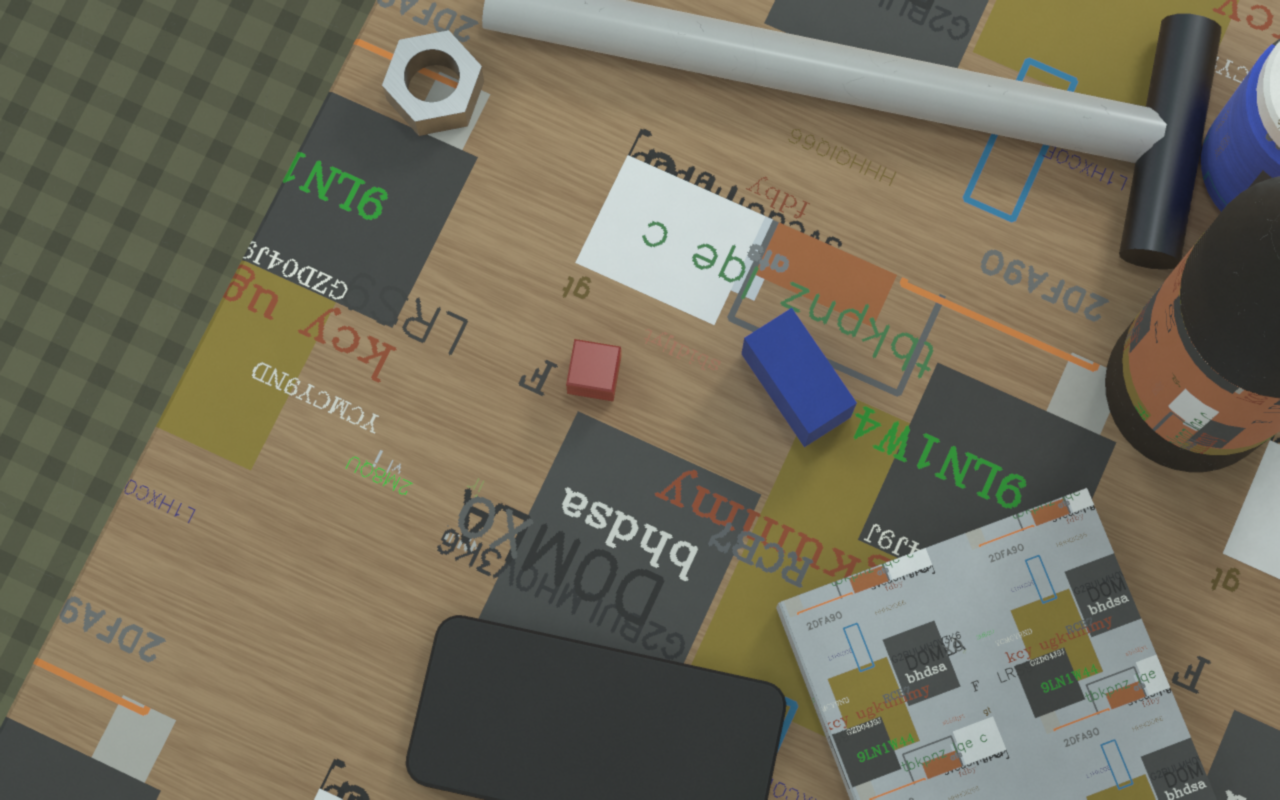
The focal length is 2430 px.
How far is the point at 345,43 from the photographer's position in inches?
79.14

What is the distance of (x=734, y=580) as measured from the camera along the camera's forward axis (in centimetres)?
104.3

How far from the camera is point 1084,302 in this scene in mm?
1069

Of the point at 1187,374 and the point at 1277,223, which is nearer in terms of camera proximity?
the point at 1277,223

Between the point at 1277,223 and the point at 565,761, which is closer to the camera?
the point at 1277,223

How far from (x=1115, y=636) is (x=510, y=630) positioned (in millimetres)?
254

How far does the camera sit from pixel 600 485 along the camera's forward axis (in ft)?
3.450

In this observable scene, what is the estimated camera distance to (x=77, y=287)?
1.966 meters

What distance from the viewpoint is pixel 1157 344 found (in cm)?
95.7

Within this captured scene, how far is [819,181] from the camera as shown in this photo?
1.081 metres

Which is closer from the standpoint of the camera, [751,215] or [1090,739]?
[1090,739]

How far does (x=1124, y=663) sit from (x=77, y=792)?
443 millimetres

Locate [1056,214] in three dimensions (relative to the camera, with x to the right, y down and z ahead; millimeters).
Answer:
(184, -82, 1078)

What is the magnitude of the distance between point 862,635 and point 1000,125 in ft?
0.764

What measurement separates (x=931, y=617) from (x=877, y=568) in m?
0.030

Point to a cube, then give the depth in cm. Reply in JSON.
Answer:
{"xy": [593, 370], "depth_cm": 104.1}

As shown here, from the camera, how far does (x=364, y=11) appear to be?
201.6cm

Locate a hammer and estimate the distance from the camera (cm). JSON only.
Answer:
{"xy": [932, 93], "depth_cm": 106.4}

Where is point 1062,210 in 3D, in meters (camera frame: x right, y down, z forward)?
(0.187, -0.084, 1.078)
